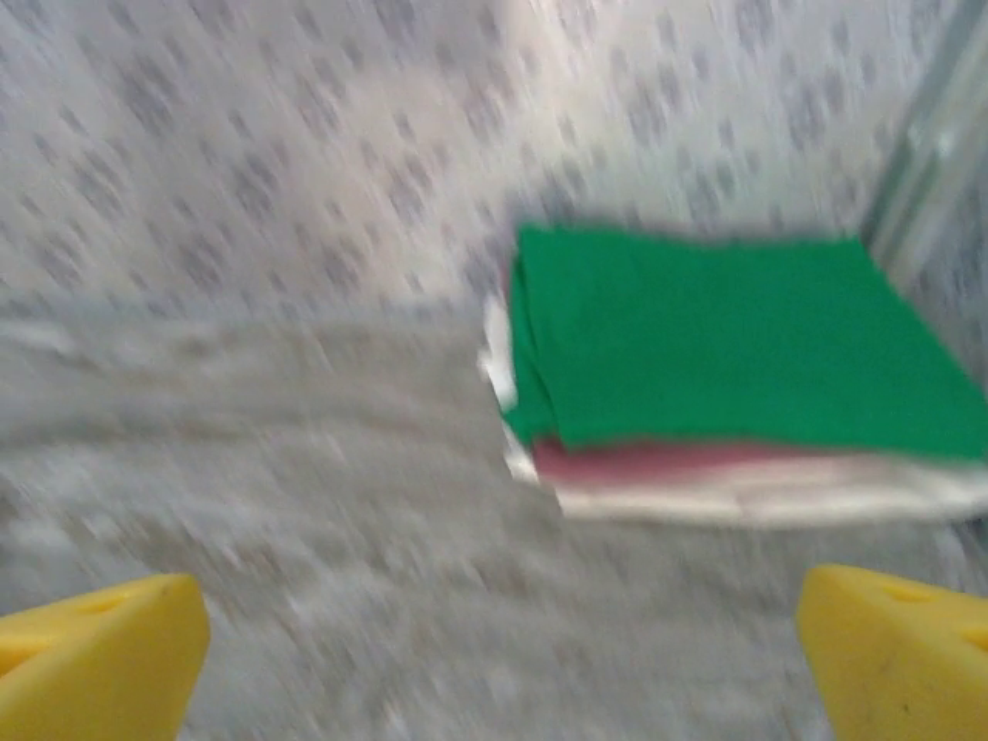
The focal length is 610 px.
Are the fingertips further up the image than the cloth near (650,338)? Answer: no
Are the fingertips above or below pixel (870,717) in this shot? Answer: above
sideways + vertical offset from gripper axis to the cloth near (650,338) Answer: right by 9cm, then down by 7cm
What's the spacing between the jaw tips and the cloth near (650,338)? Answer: 29cm
